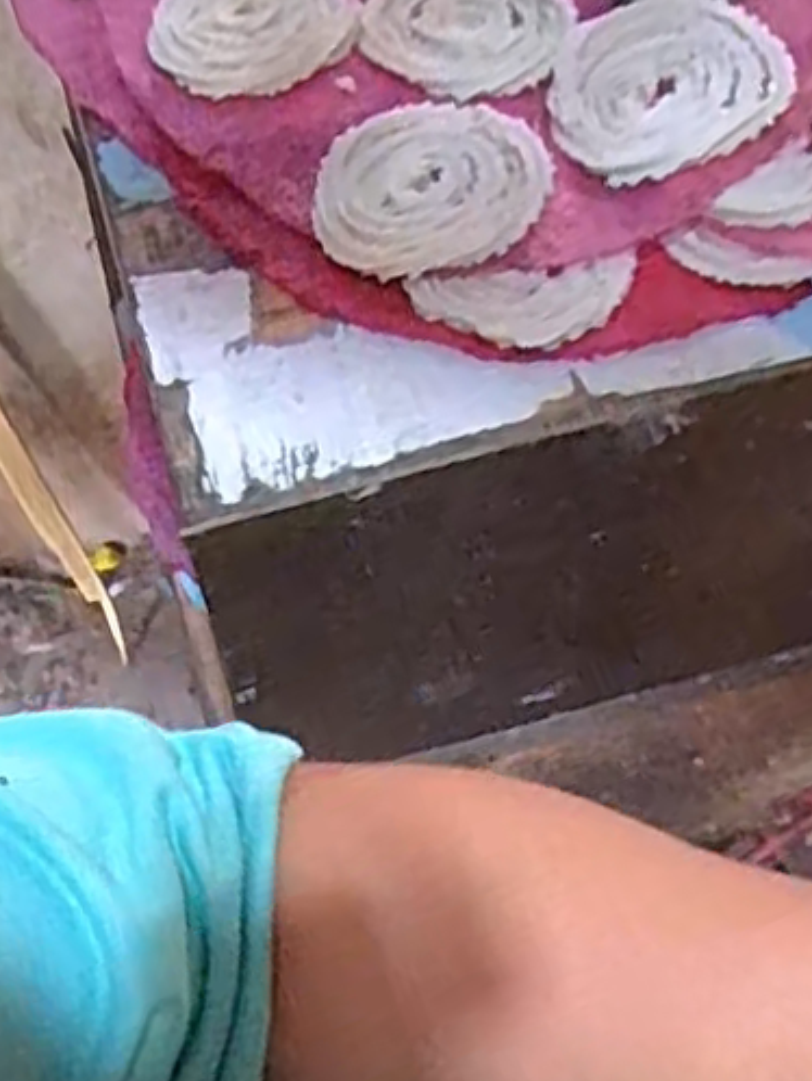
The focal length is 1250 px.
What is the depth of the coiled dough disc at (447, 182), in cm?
46.0
